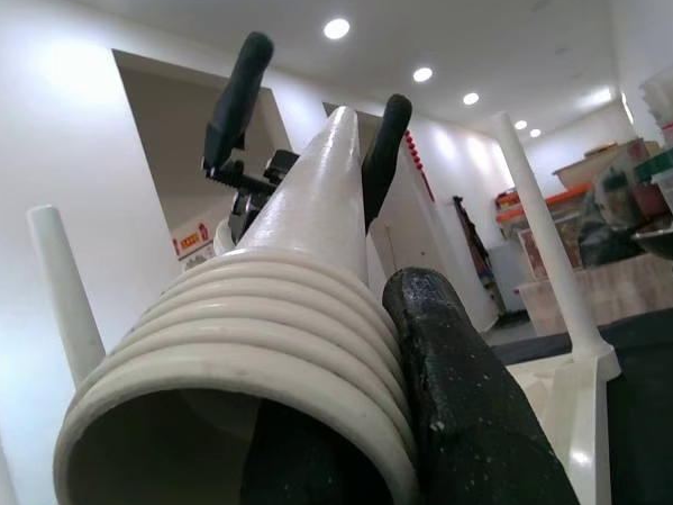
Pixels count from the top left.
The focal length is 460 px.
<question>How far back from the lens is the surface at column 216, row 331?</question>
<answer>2.6 inches</answer>
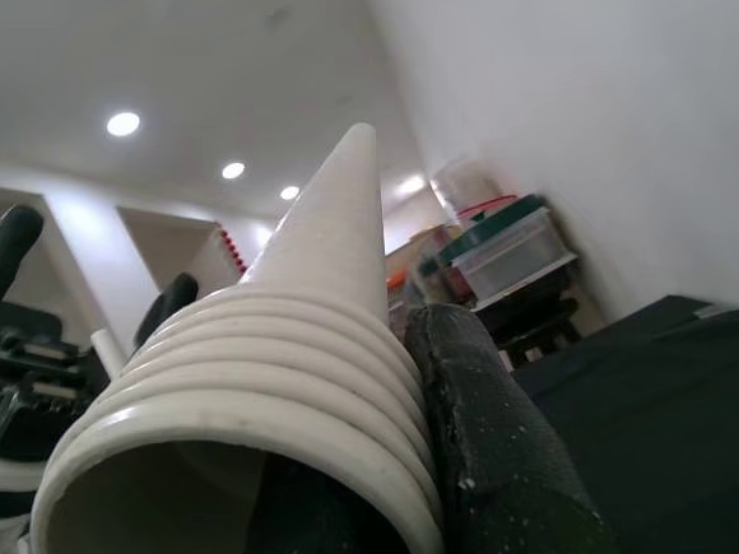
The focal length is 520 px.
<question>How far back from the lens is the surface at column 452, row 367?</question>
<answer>2.8 inches</answer>
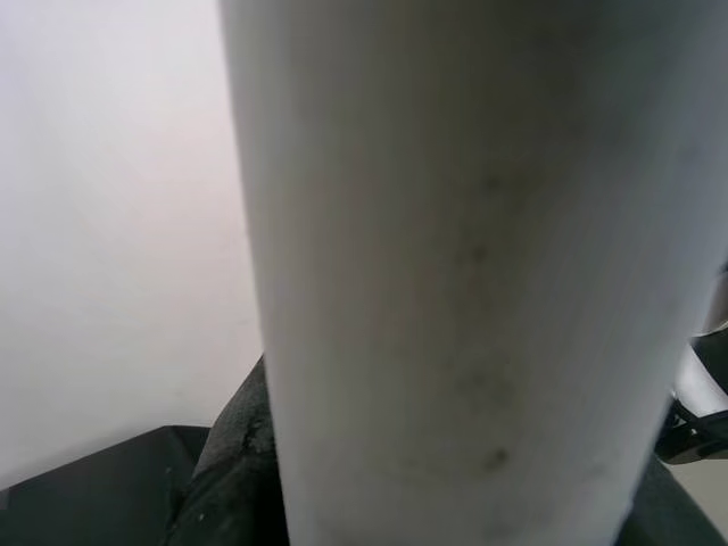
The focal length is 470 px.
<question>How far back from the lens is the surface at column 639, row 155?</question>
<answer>1.8 inches</answer>
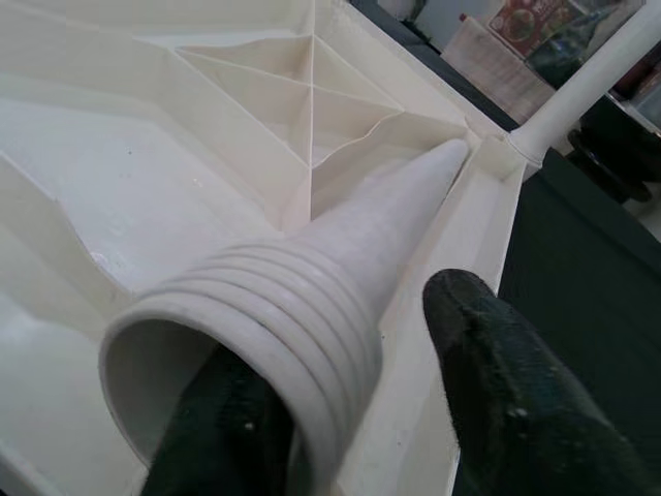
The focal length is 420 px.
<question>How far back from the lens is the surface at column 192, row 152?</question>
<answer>6.8 inches</answer>
